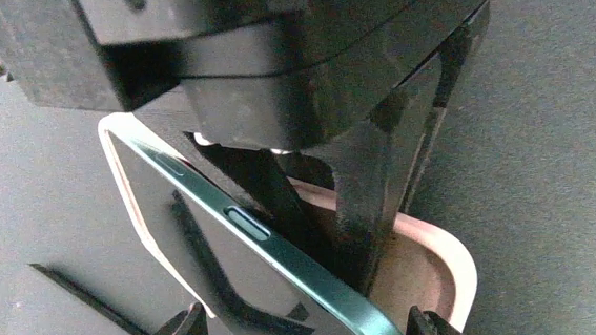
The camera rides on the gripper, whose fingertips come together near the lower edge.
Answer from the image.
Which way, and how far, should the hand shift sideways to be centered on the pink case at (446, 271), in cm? I'd say 3 centimeters to the right.
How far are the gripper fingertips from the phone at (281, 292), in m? 0.01 meters from the fingertips.
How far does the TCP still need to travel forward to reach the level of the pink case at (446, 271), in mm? 7 millimeters in the pointing direction.
